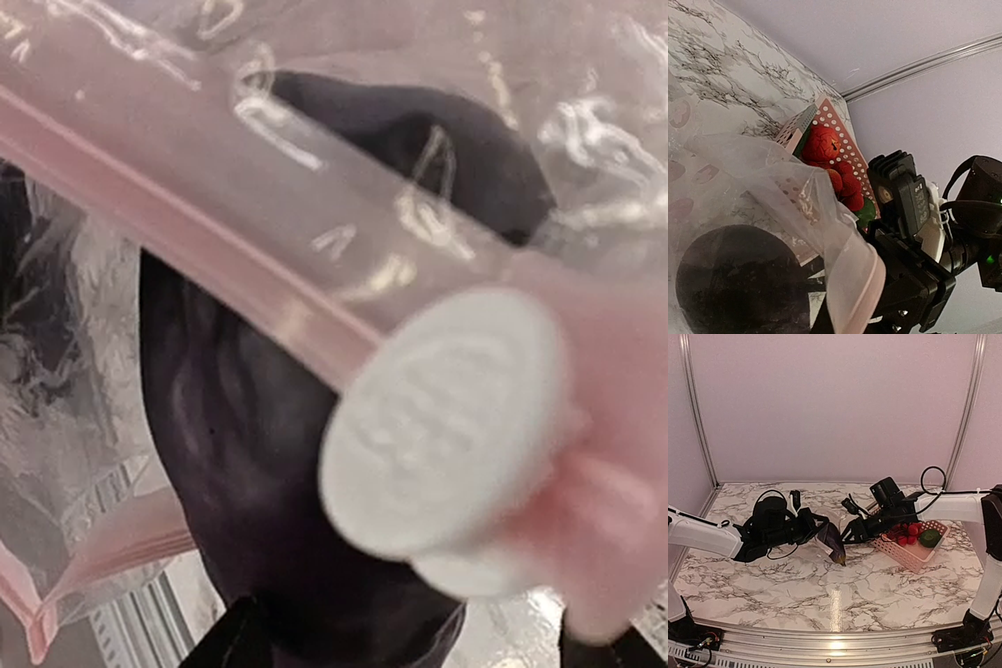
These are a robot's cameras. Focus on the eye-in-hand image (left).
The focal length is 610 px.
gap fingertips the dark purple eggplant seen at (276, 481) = 0.039 m
